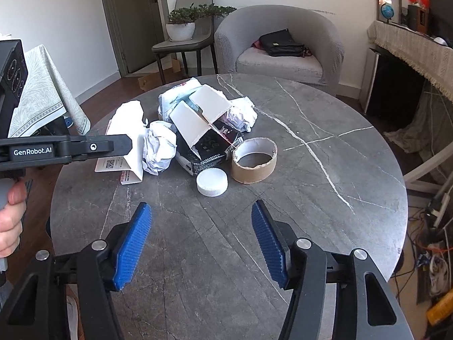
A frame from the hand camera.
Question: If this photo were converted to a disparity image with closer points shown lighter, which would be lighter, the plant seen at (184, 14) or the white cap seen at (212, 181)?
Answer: The white cap

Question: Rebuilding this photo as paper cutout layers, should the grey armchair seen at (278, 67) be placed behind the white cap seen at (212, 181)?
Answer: Yes

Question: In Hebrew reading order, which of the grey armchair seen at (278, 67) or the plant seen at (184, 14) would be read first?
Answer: The grey armchair

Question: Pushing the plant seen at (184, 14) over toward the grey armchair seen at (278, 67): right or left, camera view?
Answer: Right

